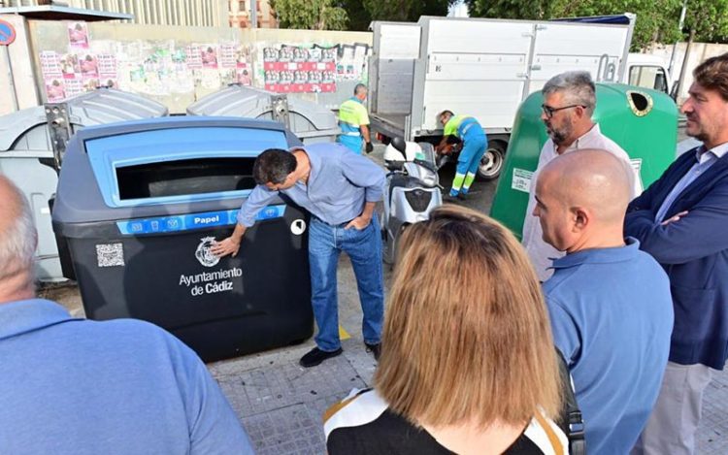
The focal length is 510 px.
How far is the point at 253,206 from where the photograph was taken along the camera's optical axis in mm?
2656

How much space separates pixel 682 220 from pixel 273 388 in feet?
7.41

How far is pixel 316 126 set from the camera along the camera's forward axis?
4512 mm

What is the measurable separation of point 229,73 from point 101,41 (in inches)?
119

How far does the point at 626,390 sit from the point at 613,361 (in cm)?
12

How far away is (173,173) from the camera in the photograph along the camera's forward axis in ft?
10.2

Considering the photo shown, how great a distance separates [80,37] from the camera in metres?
11.5

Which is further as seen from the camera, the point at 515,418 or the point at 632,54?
the point at 632,54

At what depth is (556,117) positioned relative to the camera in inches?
99.0

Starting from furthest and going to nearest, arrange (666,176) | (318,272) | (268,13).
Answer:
(268,13)
(318,272)
(666,176)

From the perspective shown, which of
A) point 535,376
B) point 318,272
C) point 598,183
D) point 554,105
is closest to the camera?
point 535,376

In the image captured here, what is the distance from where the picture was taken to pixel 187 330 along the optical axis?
2895 millimetres

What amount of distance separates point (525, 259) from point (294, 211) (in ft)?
6.71

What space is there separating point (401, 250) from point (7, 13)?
12655mm

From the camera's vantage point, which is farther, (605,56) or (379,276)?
(605,56)

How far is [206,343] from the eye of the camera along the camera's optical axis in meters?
2.98

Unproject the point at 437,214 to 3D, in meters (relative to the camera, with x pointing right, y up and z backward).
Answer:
(0.15, 0.03, -1.08)

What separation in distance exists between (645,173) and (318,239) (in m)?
2.27

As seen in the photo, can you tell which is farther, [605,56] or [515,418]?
[605,56]

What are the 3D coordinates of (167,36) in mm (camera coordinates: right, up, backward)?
(-4781, 4651, -12523)

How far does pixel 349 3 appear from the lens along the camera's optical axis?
89.6ft

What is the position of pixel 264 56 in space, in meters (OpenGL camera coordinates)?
(-2.65, 4.55, -13.70)

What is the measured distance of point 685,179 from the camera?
1.90 meters
